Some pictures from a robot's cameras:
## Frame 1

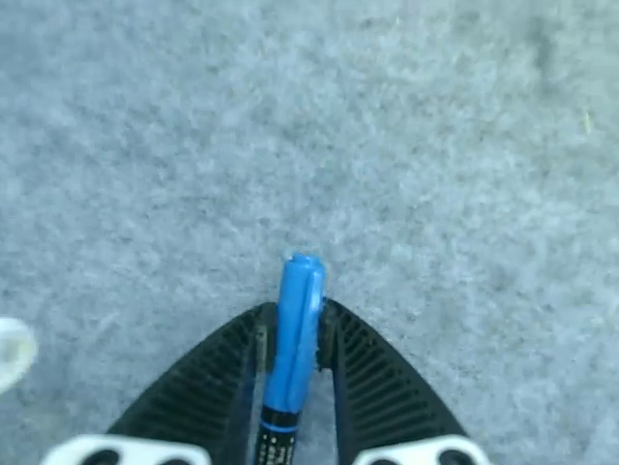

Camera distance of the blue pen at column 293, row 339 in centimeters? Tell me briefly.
Depth: 12.2 cm.
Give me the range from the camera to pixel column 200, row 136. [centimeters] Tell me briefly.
14.2 cm.
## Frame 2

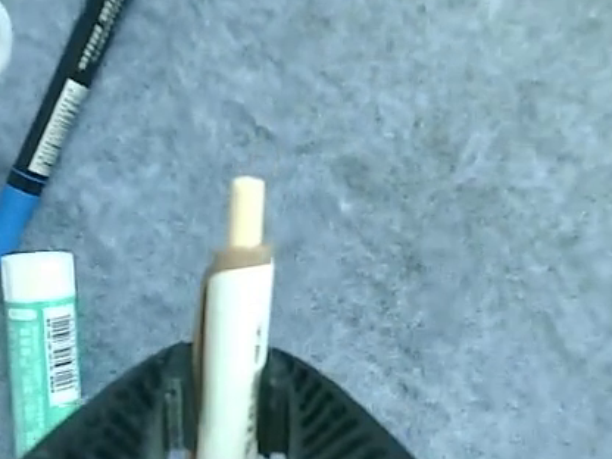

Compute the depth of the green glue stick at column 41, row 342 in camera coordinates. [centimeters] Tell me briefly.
It's 18.0 cm away.
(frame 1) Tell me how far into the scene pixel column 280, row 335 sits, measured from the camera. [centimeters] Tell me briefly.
It's roughly 12.4 cm from the lens.
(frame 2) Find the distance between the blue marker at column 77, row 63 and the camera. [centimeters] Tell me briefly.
It's about 18.1 cm away.
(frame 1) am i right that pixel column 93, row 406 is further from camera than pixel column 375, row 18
yep
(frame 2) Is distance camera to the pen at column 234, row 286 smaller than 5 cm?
nope
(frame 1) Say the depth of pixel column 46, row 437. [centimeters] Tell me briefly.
Roughly 16.0 cm from the viewpoint.
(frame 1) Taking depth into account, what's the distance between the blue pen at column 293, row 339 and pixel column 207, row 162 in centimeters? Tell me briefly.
Approximately 6.4 cm.
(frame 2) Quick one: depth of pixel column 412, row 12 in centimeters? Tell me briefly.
About 19.1 cm from the camera.
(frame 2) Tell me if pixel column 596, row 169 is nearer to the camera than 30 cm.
yep
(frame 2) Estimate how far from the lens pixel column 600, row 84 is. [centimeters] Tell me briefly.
Estimated at 19.4 cm.
